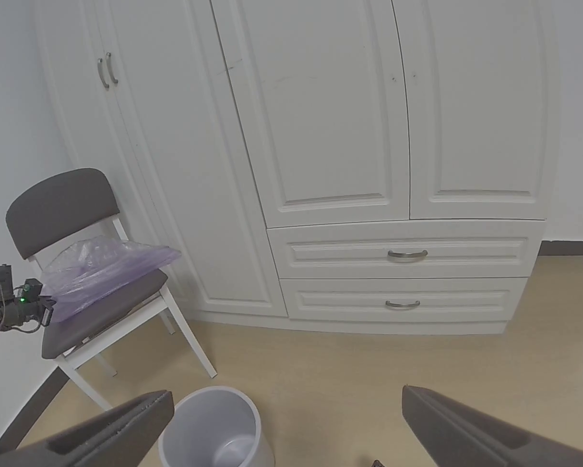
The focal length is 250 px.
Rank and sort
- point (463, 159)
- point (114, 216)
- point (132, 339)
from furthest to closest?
point (132, 339) → point (114, 216) → point (463, 159)

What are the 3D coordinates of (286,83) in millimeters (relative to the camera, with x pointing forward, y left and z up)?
(547, 10, 351)

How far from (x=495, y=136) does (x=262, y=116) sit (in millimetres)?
554

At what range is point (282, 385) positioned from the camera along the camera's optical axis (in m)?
0.714

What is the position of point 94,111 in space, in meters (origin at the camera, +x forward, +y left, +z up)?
(0.683, 0.673, 0.448)

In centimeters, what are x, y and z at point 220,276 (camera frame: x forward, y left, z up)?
(88.3, 26.3, -15.5)

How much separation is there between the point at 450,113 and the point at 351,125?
0.743 feet

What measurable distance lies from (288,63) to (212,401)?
2.650 ft

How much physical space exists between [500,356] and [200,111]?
118.3cm

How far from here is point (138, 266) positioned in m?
0.613

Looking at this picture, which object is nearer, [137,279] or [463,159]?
[463,159]

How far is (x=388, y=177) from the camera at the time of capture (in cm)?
58.7

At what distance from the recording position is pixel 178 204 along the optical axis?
2.557 feet

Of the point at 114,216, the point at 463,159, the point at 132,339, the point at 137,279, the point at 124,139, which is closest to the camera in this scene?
the point at 463,159

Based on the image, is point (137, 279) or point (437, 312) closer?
point (137, 279)

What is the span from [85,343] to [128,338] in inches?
27.52

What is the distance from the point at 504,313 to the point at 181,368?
1.189 metres

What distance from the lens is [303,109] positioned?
566 mm

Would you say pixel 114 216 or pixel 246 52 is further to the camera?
pixel 114 216

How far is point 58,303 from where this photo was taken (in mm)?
462

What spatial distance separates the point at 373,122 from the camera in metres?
0.541

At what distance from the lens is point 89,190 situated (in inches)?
27.90

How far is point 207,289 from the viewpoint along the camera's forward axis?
938mm
